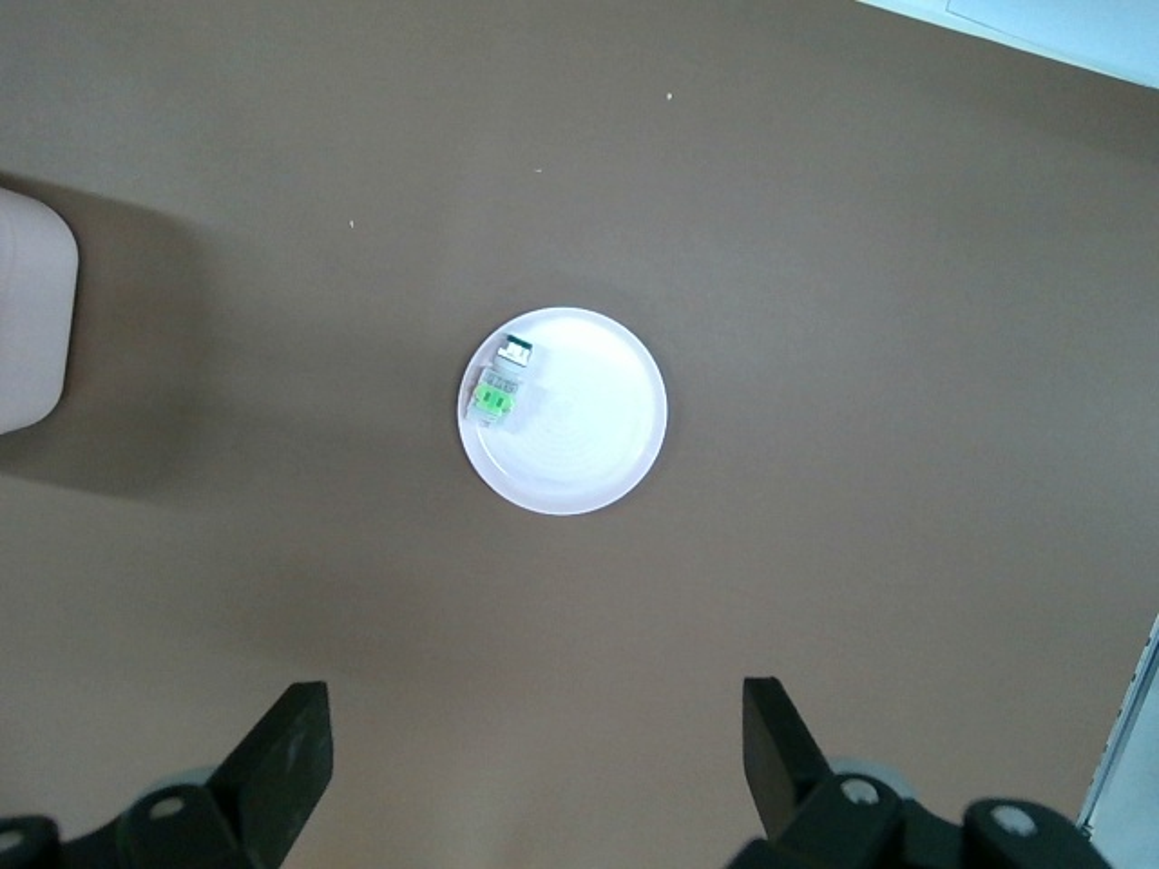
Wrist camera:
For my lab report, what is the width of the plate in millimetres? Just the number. 184
